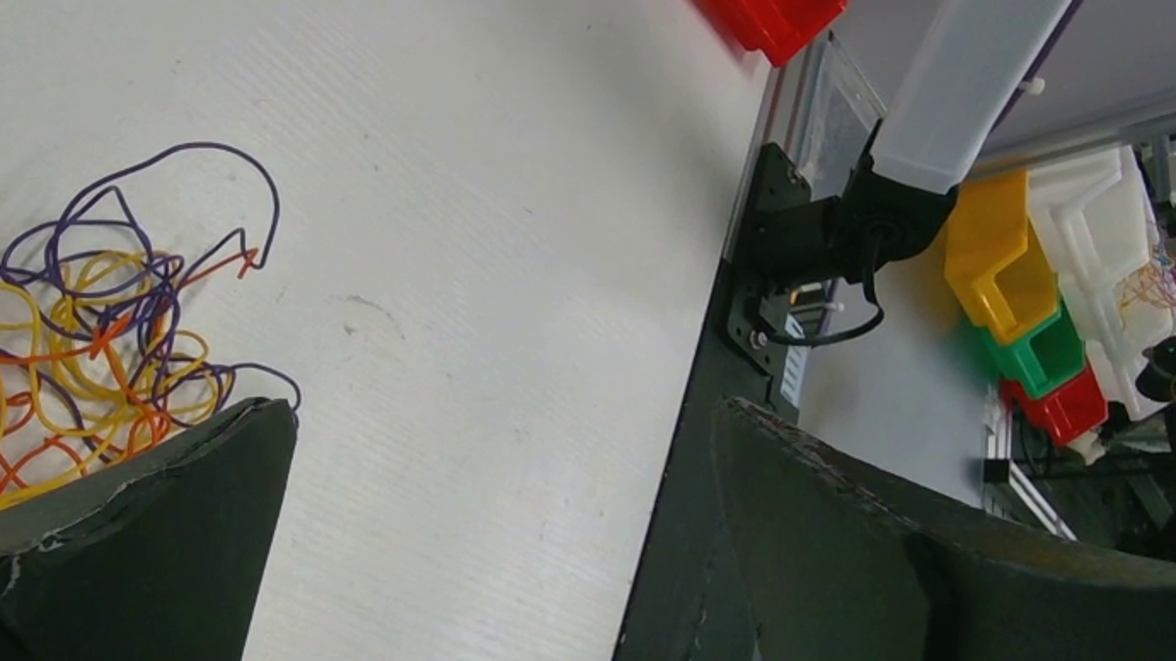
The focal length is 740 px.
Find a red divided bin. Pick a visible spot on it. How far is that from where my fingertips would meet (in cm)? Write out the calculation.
Where the fingertips would meet: at (498, 417), depth ≈ 14.9 cm
Red divided bin: at (1071, 411), depth ≈ 94.4 cm
Forward = object depth − fingertip depth = 94.4 − 14.9 = 79.5 cm
Right of the fingertips ≈ 73.2 cm
Down from the fingertips ≈ 9.2 cm
Straight-line distance = √(forward² + right² + down²) = √(79.5² + 73.2² + 9.2²) = 108.5 cm
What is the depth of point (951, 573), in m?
0.069
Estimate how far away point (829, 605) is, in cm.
9.6
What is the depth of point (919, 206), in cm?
48.1
